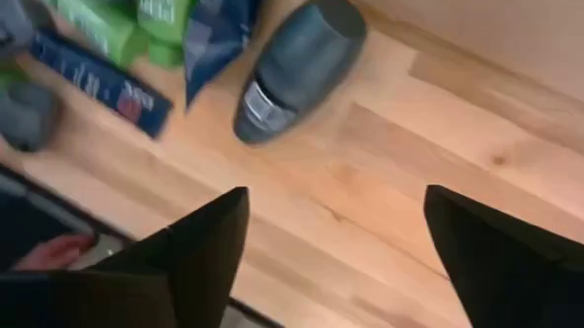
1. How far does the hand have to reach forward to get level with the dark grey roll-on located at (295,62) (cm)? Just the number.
6.6
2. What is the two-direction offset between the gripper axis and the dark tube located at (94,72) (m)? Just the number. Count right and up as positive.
[-0.173, 0.026]
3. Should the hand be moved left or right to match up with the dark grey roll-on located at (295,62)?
left
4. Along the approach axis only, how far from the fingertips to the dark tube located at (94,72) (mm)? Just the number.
145
